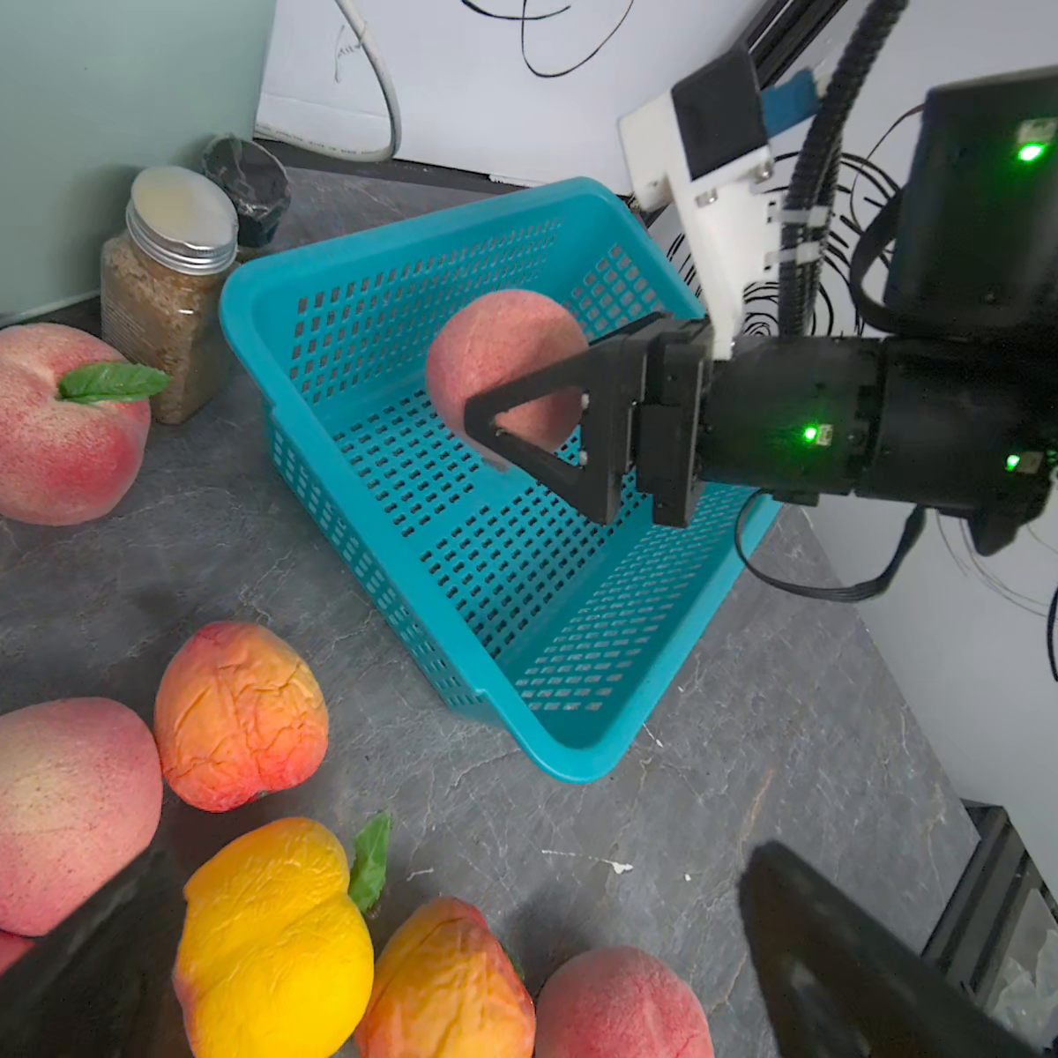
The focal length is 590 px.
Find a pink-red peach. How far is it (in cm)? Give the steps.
Location: (45, 457)
Edge pixels: (21, 520), (69, 327)
Size in the image = √((69 − 21)² + (520 − 327)²) = 199 px
True size ≈ 7.8 cm
Distance = focal length × true size / size in the image = 590 × 7.8 / 199 = 23.1 cm
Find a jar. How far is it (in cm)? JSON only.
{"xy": [168, 258], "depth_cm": 24.3}
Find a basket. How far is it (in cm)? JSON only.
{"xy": [550, 614], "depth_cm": 40.2}
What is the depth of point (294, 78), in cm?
46.1
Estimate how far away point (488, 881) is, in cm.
31.9
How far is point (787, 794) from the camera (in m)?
0.455
